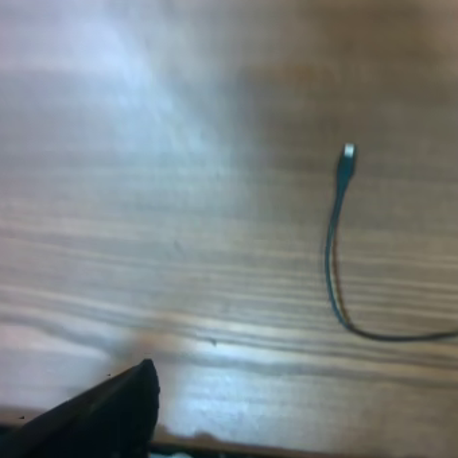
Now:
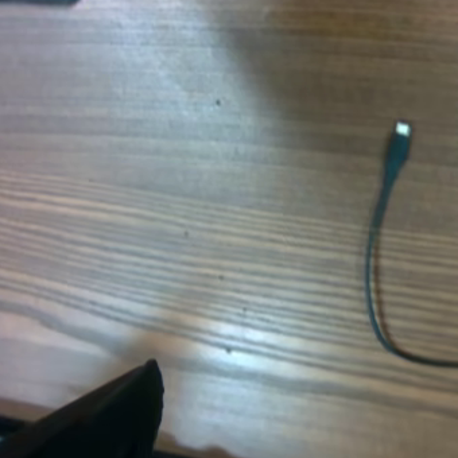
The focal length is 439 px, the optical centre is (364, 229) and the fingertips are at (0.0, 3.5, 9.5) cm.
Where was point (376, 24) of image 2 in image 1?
[325, 73]
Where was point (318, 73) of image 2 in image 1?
[282, 110]
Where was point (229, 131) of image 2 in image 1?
[212, 158]
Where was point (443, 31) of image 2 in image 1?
[374, 77]
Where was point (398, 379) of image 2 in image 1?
[358, 355]
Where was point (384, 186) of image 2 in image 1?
[337, 195]
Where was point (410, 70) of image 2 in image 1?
[352, 106]
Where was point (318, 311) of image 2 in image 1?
[289, 303]
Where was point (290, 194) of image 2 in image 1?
[262, 207]
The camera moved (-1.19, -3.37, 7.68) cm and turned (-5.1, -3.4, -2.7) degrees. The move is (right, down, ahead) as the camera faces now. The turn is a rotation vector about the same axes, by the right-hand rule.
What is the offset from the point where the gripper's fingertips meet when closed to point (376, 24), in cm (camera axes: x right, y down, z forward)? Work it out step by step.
In image 1: (325, 73)
Lens distortion: small
Without the rotation = (325, 73) rotated by (5.1, 3.4, 2.7) degrees = (359, 27)
Parallax in x = 359 - 376 = -17 px
Pixels from centre = 359 - 364 = -5 px
Depth = (focal length · move right - pixels from centre · move ahead) / parallax = (439 · (-1.19) - (-5) · 7.68) / (-17) = (-522.41 - (-38.4)) / (-17) = -484.01 / (-17) = 28.5 cm
Right of the camera = (x - centre x) · depth / focal length = (376 - 364) · 28.5 / 439 = 0.8 cm
Down from the camera = (y - centre y) · depth / focal length = (24 - 229) · 28.5 / 439 = -13.3 cm
From the fingertips = (right, down, depth) - fingertips = (0.8, -13.3, 28.5) - (0.0, 3.5, 9.5) = (0.8, -16.8, 19.0) cm
Is that point where the fingertips would close? no
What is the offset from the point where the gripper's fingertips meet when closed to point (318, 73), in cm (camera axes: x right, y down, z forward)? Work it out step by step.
In image 1: (282, 110)
Lens distortion: small
Without the rotation = (282, 110) rotated by (5.1, 3.4, 2.7) degrees = (313, 65)
Parallax in y = 65 - 73 = -8 px, too small to triangulate
Depth ≈ 29.4 cm
Right of the camera = (x - centre x) · depth / focal length = (318 - 364) · 29.4 / 439 = -3.1 cm
Down from the camera = (y - centre y) · depth / focal length = (73 - 229) · 29.4 / 439 = -10.4 cm
From the fingertips = (right, down, depth) - fingertips = (-3.1, -10.4, 29.4) - (0.0, 3.5, 9.5) = (-3.1, -13.9, 19.9) cm
Is that point where the fingertips would close? no
